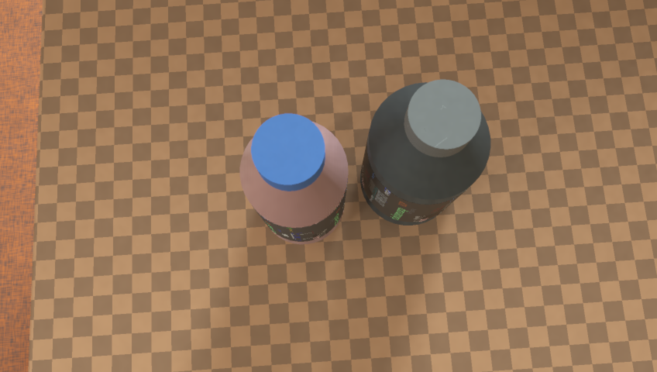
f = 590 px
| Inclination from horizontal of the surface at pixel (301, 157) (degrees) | 0° |
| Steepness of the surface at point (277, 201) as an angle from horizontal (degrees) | 63° |
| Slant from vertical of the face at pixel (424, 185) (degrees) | 33° |
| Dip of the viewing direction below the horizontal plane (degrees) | 78° |
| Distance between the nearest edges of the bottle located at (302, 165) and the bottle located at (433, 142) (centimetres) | 1.1 cm |
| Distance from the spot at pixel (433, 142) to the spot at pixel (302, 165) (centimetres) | 5.4 cm |
